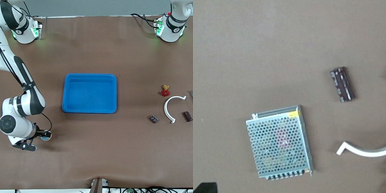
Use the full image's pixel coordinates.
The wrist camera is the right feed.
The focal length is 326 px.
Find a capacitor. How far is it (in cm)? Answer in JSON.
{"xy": [343, 84], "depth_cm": 59.1}
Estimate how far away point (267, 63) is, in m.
0.620
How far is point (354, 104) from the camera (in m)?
0.614
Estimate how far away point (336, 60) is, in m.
0.610
